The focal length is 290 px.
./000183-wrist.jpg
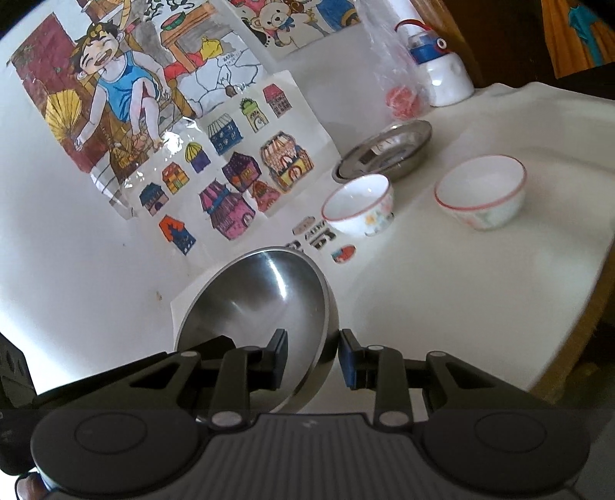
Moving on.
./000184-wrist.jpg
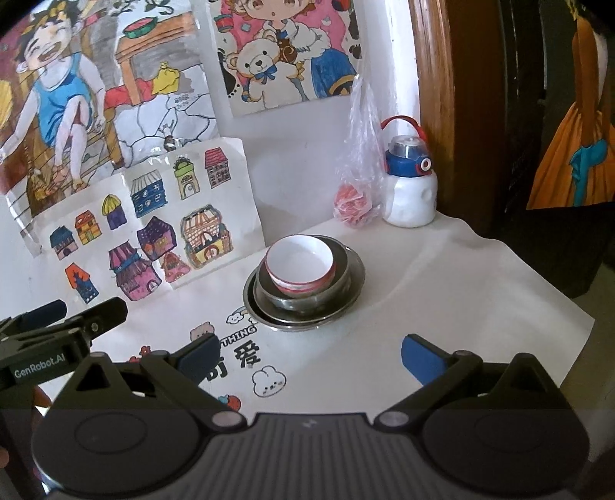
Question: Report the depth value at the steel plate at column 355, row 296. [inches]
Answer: Looks like 13.9 inches.

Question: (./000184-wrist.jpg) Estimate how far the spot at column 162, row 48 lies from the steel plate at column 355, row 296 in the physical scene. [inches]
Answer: About 17.4 inches apart.

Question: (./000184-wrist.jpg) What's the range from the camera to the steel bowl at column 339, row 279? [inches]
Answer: 13.7 inches.

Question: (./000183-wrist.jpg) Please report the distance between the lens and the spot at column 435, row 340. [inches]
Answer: Maybe 7.2 inches.

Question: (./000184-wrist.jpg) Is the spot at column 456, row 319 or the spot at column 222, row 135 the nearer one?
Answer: Going with the spot at column 456, row 319.

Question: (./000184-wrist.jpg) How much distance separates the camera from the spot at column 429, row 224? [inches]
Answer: 19.7 inches or so.

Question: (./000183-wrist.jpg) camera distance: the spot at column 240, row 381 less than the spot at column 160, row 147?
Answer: yep

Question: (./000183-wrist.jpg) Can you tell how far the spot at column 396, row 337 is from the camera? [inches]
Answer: Roughly 8.1 inches.

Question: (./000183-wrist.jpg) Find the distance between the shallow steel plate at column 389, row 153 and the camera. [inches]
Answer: About 16.3 inches.

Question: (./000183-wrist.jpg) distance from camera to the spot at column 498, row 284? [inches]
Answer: It's about 7.0 inches away.

